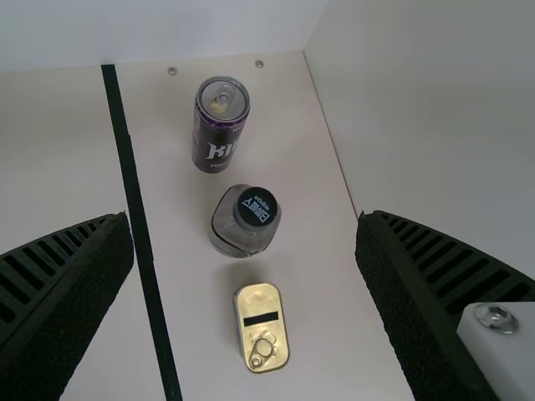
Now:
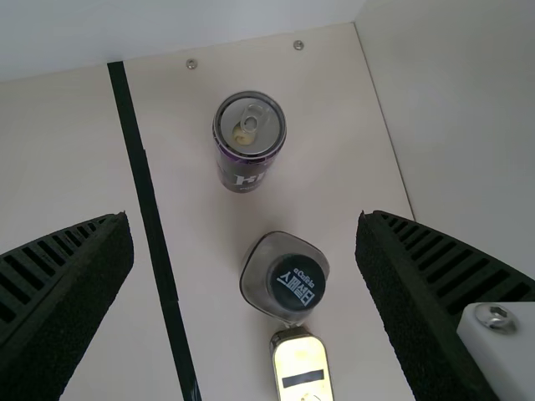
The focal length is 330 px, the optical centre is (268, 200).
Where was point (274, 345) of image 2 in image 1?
[237, 293]
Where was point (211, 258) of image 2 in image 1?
[184, 225]
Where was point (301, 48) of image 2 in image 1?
[261, 66]
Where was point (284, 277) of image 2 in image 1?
[247, 202]
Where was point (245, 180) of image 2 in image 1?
[216, 151]
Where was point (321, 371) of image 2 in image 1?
[276, 313]
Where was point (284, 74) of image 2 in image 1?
[248, 85]
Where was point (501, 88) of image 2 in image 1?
[399, 87]
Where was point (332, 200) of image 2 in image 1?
[285, 183]
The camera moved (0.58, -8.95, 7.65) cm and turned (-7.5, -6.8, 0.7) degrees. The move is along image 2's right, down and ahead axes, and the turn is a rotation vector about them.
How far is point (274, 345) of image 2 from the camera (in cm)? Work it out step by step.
Match in image 1: (237, 293)
Lens distortion: small
Without the rotation = (237, 293) rotated by (7.5, 6.8, -0.7) degrees = (277, 248)
Parallax in y = 248 - 345 = -97 px
Pixels from centre = 248 - 200 = 48 px
Depth = (focal length × move down - pixels from centre × move ahead) / parallax = (330 × (-8.95) - 48 × 7.65) / (-97) = (-2953.5 - 367.2) / (-97) = -3320.7 / (-97) = 34.2 cm
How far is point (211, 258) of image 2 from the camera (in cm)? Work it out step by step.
Match in image 1: (184, 225)
Lens distortion: small
Without the rotation = (184, 225) rotated by (7.5, 6.8, -0.7) degrees = (225, 182)
Parallax in y = 182 - 258 = -76 px
Pixels from centre = 182 - 200 = -18 px
Depth = (focal length × move down - pixels from centre × move ahead) / parallax = (330 × (-8.95) - (-18) × 7.65) / (-76) = (-2953.5 - (-137.7)) / (-76) = -2815.8 / (-76) = 37.1 cm
